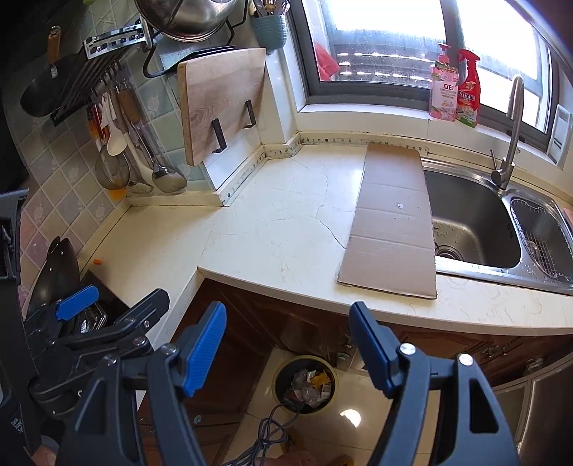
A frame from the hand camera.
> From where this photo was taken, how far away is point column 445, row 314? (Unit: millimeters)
256 millimeters
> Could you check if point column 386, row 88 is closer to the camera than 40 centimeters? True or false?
false
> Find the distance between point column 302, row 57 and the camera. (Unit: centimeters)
57.2 centimeters
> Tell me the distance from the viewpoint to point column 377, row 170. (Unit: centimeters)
50.2 centimeters
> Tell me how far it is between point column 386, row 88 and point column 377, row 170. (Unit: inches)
14.9 inches
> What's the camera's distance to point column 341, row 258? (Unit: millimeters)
366 millimeters
